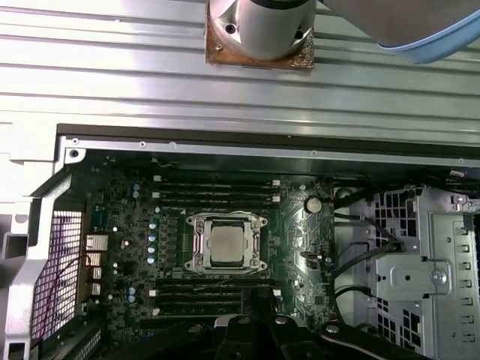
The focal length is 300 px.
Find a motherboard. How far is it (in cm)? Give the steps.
Position in the image: (192, 238)
Opposite edges: (98, 259), (333, 241)
Apparent size = sqrt((333 - 98)**2 + (259 - 241)**2) = 236 px
Actual size ~ 29.1 cm
Distance from the camera = focal length * actual size / apparent size = 300 * 29.1 / 236 = 37.0 cm
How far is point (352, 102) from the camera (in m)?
0.446
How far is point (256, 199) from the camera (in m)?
0.387
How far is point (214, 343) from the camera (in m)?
0.102
